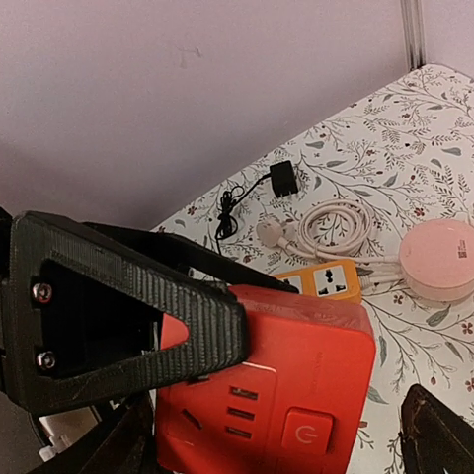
An arm moving in from the image's left side grabs the first object it reaches horizontally. Which is it, the cube at (292, 385) or the pink round hub? Format: JSON

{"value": "the cube"}

Would the claim 'the cube at (292, 385) sits to the left of the pink round hub from the camera's view' be a mistake? Format: JSON

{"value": "no"}

If this picture were rotated 90 degrees counterclockwise, which of the black adapter or the pink round hub would be further left? Format: JSON

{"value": "the black adapter"}

